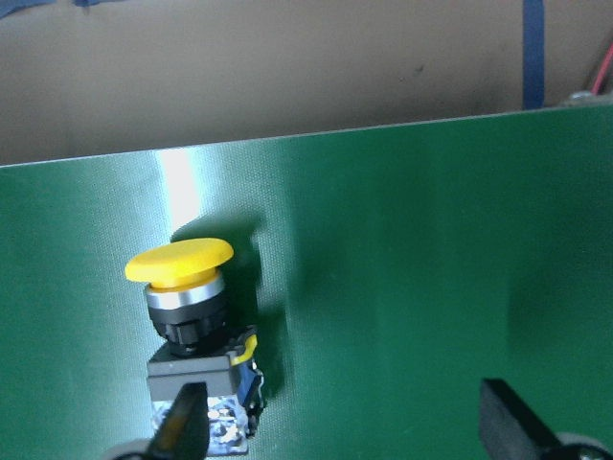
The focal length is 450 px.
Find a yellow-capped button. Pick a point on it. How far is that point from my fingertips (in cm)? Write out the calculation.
Where the fingertips would meet: at (341, 390), depth ≈ 16.0 cm
Yellow-capped button: at (188, 263), depth ≈ 15.9 cm
Ahead = object depth - fingertip depth = 15.9 - 16.0 = -0.1 cm
Right of the fingertips ≈ -5.5 cm
Down from the fingertips ≈ -4.6 cm
Straight-line distance = √(ahead² + right² + down²) = √((-0.1)² + (-5.5)² + (-4.6)²) = 7.2 cm
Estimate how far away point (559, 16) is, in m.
0.215
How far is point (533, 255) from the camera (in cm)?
16.8
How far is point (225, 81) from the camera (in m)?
0.242
